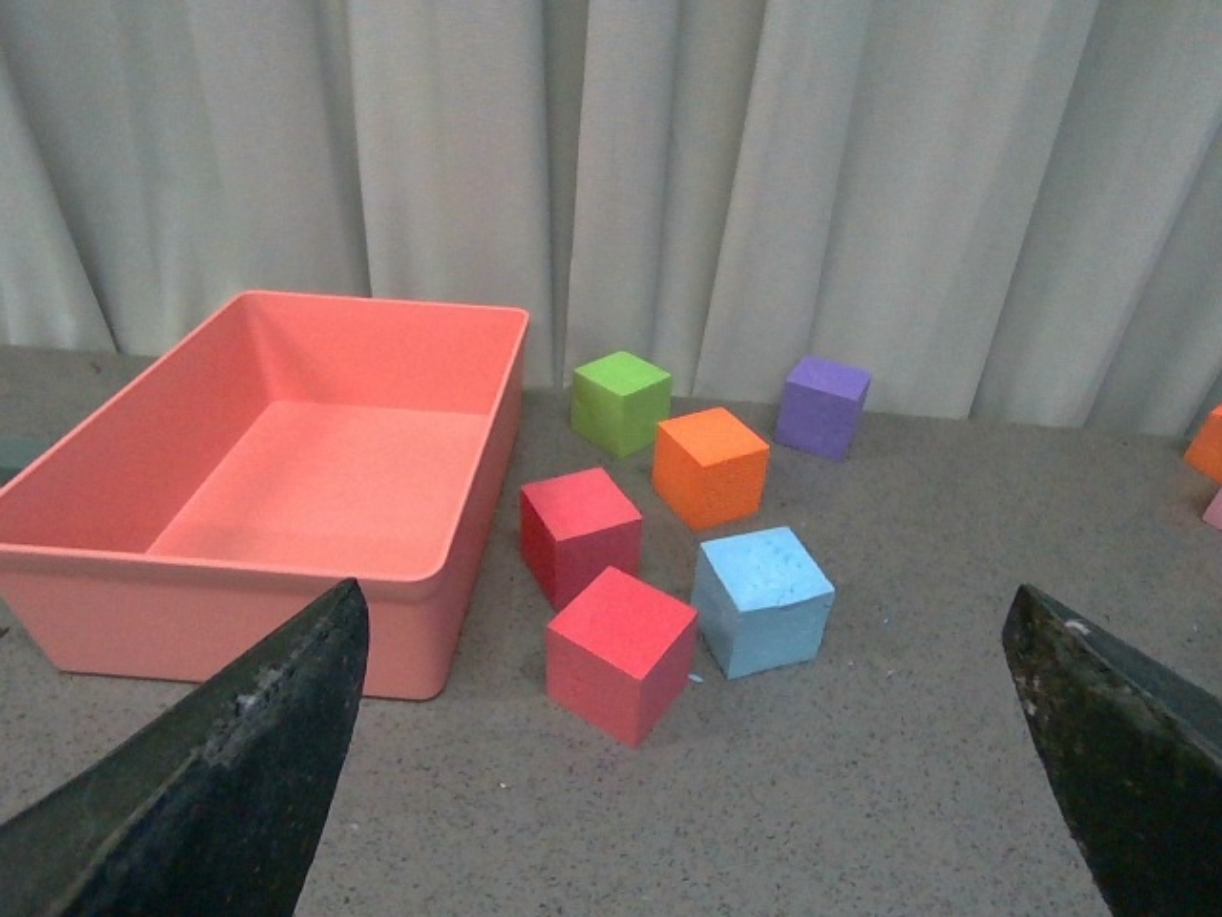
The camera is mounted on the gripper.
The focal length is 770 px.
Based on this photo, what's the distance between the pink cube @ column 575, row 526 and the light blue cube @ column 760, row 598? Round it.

About 12 centimetres

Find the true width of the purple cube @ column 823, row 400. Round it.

About 6 centimetres

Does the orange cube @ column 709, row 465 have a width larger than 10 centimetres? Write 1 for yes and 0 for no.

0

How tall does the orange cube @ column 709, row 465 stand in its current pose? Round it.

About 6 centimetres

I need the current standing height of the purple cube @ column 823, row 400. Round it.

About 6 centimetres

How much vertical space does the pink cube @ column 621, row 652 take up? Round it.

About 6 centimetres

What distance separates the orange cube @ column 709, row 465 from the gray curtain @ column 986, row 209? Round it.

About 33 centimetres

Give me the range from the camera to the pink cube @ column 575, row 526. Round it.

About 47 centimetres

